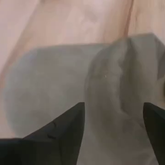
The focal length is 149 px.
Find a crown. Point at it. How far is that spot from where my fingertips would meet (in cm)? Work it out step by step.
Where the fingertips would meet: pixel (116, 108), depth ≈ 10.9 cm
Crown: pixel (109, 87), depth ≈ 12.2 cm
Forward = object depth − fingertip depth = 12.2 − 10.9 = 1.3 cm
Right of the fingertips ≈ -0.4 cm
Down from the fingertips ≈ -1.5 cm
Distance = √(forward² + right² + down²) = √(1.3² + (-0.4)² + (-1.5)²) = 2.0 cm
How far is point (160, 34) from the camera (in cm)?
24.9
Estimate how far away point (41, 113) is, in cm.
13.1
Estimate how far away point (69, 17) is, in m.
0.220
